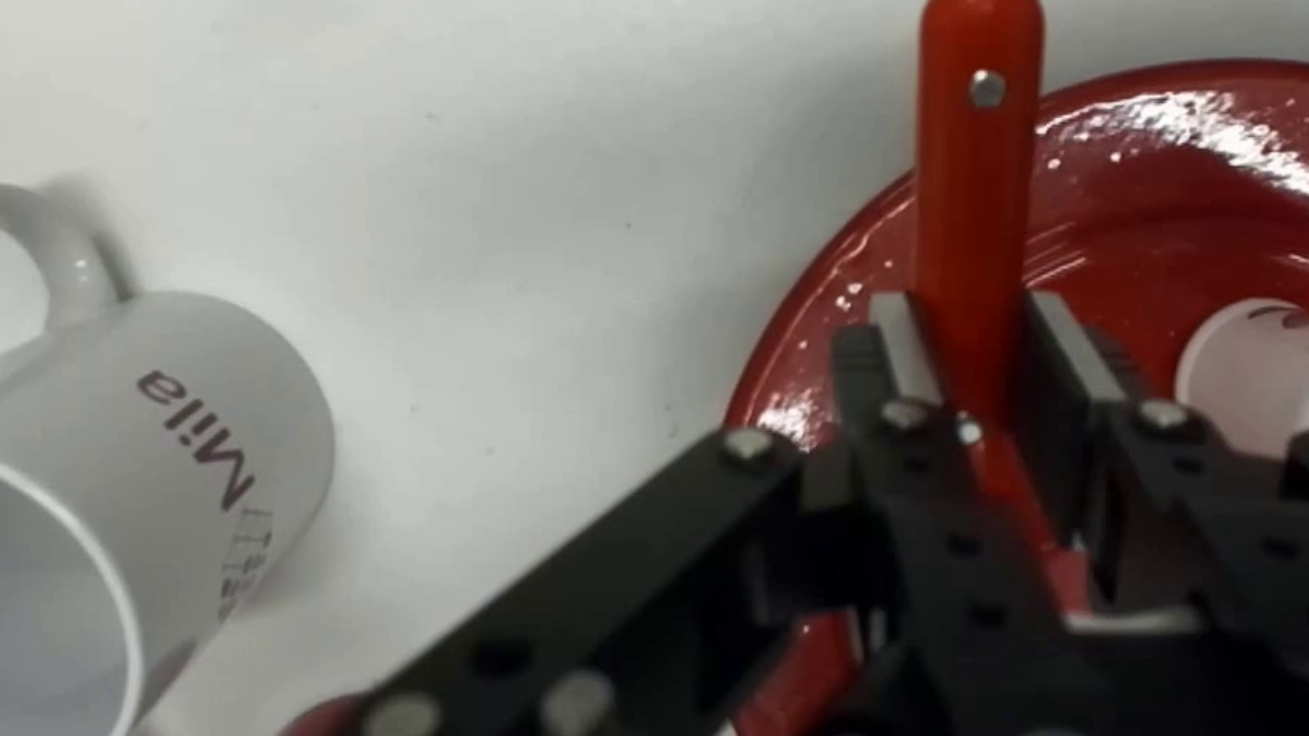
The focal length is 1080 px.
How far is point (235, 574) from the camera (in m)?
0.24
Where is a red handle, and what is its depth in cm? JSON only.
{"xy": [976, 158], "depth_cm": 15.2}
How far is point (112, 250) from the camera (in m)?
0.28
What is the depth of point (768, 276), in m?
0.28
